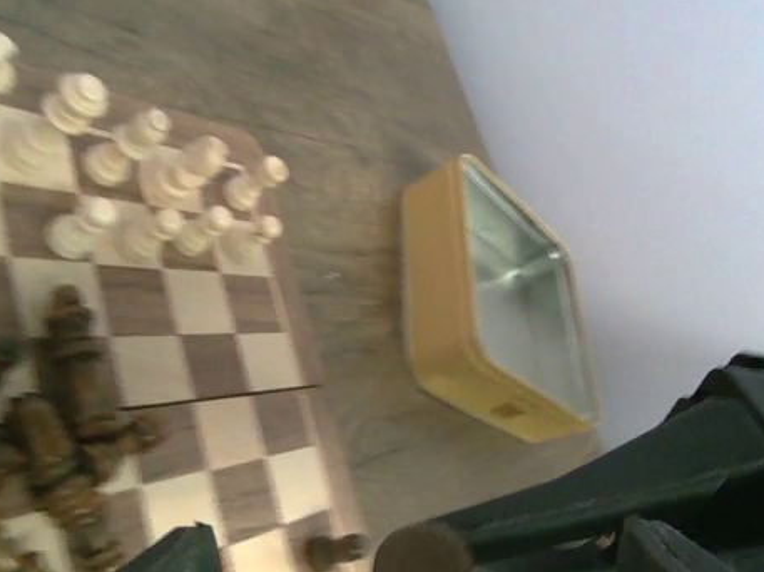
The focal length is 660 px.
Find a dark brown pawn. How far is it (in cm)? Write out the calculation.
Position in the image: (326, 551)
Endpoints: (305, 555), (363, 552)
Apparent size = √((363 − 305)² + (555 − 552)²) = 58 px
Actual size ≈ 2.6 cm
Depth = focal length × actual size / apparent size = 660 × 2.6 / 58 = 29.6 cm
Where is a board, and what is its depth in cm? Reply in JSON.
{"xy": [211, 350], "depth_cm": 28.2}
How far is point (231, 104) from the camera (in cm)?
39.1
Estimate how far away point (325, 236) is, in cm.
42.0
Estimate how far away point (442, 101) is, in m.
0.658
